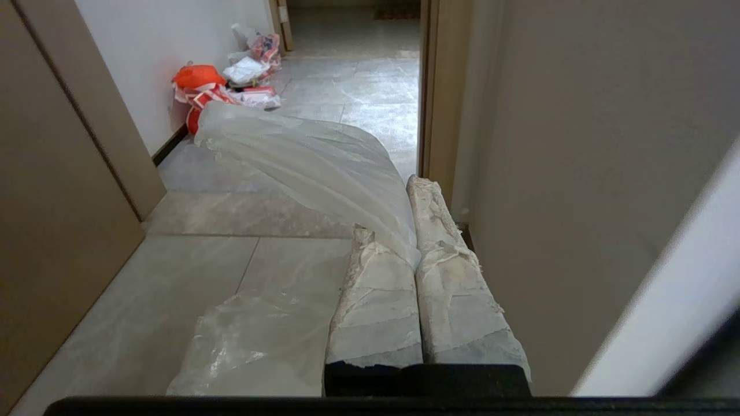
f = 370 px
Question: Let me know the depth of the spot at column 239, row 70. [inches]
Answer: 85.1

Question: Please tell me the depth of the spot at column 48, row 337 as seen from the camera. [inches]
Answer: 36.4

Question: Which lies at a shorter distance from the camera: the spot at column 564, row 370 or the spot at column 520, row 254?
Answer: spot at column 564, row 370

